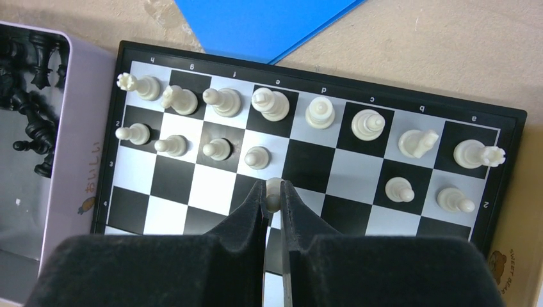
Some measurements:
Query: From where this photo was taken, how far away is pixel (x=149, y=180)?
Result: 20.7 cm
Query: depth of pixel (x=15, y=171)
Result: 24.3 cm
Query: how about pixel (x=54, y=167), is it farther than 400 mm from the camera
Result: no
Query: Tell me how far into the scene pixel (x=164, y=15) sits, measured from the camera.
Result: 21.6 cm
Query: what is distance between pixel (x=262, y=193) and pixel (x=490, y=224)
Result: 15.4 cm
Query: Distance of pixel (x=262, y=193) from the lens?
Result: 12.1 cm
